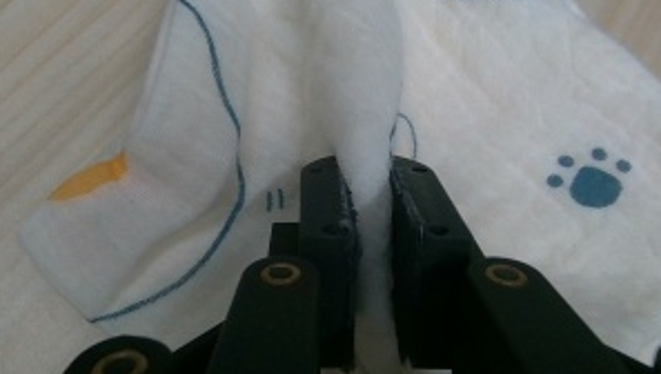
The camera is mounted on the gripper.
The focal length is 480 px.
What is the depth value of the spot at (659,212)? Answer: approx. 3.8 inches
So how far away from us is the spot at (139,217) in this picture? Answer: approx. 3.6 inches
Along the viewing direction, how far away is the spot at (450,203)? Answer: approx. 3.2 inches
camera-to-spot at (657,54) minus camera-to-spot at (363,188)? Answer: approx. 1.9 inches
